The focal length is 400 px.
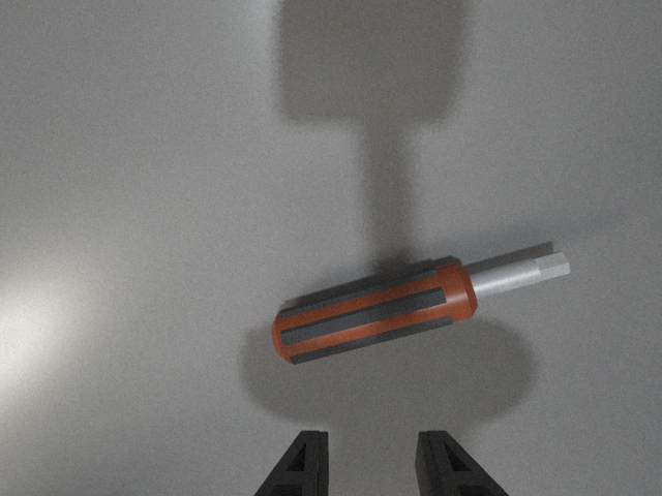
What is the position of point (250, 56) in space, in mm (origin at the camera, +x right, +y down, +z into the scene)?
(-24, -58, 120)

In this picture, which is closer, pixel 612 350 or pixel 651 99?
pixel 651 99

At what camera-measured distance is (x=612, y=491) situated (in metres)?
0.217

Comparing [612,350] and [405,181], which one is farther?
[612,350]

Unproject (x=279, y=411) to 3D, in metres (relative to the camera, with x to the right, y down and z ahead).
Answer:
(-0.025, 0.080, 0.194)

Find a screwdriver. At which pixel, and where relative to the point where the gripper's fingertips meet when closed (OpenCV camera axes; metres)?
(399, 307), offset (0.012, -0.035, 0.027)

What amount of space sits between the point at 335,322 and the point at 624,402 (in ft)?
0.483

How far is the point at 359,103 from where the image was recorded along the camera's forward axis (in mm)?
126

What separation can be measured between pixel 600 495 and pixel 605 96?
0.706ft

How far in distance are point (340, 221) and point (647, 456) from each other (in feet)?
0.663

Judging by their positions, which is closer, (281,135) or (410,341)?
(281,135)

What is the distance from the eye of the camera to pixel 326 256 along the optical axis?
0.500 feet

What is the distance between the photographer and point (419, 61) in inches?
4.71

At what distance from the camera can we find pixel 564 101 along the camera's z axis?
0.406 ft

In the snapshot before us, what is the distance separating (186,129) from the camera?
0.431 feet

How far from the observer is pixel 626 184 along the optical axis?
136 mm

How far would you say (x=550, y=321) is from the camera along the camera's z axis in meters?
0.164

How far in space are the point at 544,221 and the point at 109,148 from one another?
153 mm
